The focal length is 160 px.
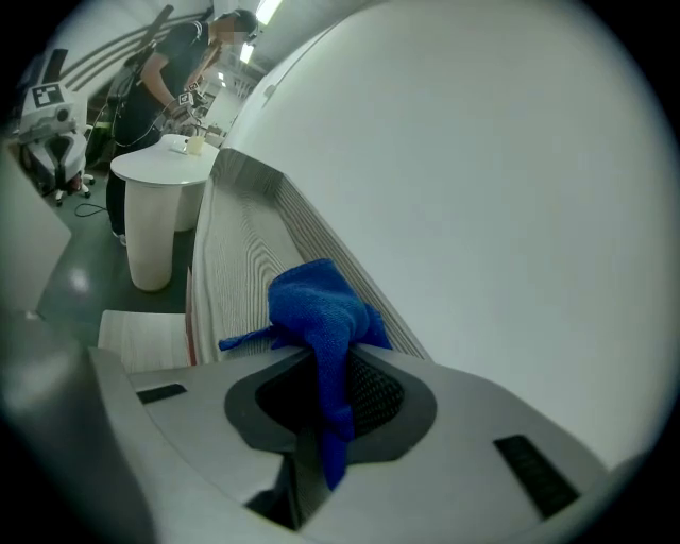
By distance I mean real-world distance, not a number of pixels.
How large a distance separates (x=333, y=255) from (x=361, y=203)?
0.229 ft

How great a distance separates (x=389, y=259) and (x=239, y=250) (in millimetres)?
148

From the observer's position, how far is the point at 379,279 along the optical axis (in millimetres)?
151

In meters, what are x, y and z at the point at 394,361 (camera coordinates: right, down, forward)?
(0.031, 0.050, 0.075)

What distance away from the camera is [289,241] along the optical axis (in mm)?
213

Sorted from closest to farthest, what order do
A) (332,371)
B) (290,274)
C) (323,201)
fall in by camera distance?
(332,371)
(290,274)
(323,201)

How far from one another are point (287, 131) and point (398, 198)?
0.440 m

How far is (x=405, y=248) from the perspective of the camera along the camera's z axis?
140 mm

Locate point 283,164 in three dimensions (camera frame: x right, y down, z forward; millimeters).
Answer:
(-125, -238, 323)

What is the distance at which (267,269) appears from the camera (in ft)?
0.497

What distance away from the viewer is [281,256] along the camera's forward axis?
0.179 meters

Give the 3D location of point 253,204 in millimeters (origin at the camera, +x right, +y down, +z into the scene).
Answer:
(-131, -98, 224)

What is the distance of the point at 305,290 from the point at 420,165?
0.164m

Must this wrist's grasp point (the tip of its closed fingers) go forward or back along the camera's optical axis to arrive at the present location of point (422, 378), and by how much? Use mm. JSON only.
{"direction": "back", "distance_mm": 48}

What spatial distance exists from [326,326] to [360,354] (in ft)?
0.088

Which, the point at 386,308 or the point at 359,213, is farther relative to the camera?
the point at 359,213

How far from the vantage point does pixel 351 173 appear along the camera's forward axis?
0.193 metres

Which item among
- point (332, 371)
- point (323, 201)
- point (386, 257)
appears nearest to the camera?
point (332, 371)

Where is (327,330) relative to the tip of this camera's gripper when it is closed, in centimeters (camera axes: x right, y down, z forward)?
(0.1, -1.3, -0.9)

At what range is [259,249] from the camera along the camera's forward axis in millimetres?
165

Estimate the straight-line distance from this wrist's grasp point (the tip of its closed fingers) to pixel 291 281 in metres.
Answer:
0.051

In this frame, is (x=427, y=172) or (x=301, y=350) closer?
(x=301, y=350)

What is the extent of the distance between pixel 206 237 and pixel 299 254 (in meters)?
0.108

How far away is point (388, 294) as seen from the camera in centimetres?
14.3

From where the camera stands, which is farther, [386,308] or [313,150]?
[313,150]

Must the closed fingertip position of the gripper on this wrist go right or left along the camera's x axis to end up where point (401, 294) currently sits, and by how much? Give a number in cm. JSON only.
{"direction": "right", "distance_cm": 6.4}

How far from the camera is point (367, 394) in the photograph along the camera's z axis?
0.076 metres
